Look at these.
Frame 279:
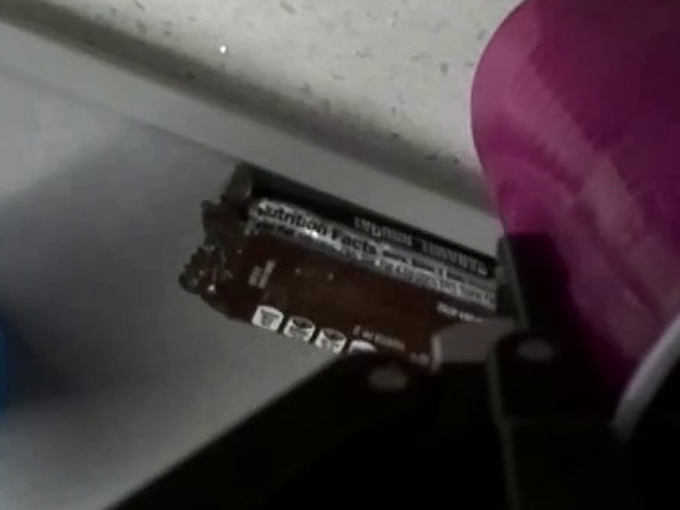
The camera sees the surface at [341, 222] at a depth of 10.4 inches.
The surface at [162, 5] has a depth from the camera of 9.7 inches.
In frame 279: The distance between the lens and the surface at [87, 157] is 10.4 inches.
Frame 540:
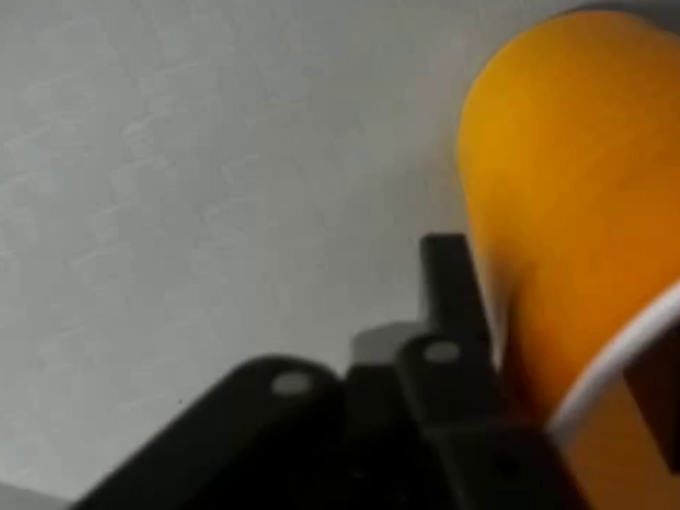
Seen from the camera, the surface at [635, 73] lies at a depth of 6.7 inches.
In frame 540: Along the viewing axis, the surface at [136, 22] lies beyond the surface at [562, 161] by 2.0 inches.
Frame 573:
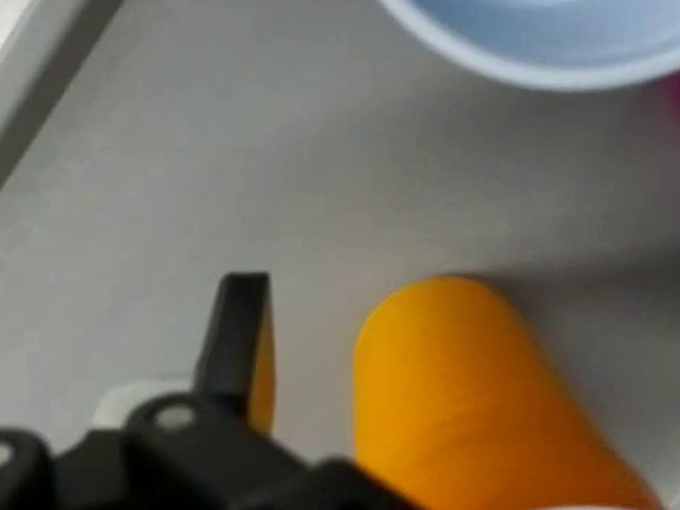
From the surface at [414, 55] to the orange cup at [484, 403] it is 3.9 inches.
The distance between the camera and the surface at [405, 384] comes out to 11.2 inches.
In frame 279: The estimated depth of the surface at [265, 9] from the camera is 9.8 inches.
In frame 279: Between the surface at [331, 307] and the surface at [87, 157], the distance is 2.8 inches.
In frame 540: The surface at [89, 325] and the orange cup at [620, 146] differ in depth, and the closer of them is the orange cup at [620, 146].
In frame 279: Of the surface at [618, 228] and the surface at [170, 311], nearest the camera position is the surface at [618, 228].
